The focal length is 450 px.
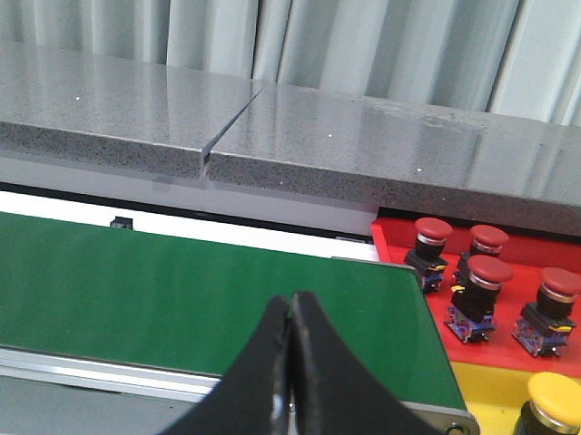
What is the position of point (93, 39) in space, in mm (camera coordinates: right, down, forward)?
(-485, -420, 1129)

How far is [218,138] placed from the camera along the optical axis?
606 mm

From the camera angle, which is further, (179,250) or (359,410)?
(179,250)

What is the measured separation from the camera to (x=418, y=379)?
0.273 metres

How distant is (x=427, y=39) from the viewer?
1.104 m

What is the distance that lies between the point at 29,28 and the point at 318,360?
52.42 inches

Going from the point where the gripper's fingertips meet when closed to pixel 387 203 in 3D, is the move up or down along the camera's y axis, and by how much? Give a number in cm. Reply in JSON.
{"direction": "up", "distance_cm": 3.6}

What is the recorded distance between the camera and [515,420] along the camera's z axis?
339mm

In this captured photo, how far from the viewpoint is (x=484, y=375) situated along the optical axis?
347mm

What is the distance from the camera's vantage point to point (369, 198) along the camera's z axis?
540mm

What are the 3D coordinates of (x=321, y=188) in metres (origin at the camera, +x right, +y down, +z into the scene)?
(0.041, -0.022, 0.540)

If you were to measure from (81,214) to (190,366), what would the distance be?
36.6cm

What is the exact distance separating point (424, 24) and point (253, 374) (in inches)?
46.15

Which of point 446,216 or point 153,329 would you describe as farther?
point 446,216

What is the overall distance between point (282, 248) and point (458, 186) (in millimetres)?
222

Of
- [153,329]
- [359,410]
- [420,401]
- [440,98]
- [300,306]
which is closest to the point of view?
[359,410]

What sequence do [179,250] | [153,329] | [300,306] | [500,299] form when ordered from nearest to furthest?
1. [300,306]
2. [153,329]
3. [179,250]
4. [500,299]

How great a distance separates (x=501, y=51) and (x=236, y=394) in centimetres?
121.3

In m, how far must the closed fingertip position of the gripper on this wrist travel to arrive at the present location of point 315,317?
0.021

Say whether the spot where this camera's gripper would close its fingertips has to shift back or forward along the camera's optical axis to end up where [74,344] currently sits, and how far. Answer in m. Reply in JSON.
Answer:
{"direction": "forward", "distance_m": 0.146}

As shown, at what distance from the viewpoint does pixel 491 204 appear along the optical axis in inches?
20.89

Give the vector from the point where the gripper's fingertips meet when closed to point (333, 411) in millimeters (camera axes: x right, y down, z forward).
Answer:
(4, -2, -52)

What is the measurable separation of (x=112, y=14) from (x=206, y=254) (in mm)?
975

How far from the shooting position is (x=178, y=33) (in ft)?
3.612

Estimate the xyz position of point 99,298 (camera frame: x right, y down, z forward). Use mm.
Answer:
(-126, 61, 302)

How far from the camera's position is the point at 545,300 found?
39.5cm

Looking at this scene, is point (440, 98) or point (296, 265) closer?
point (296, 265)
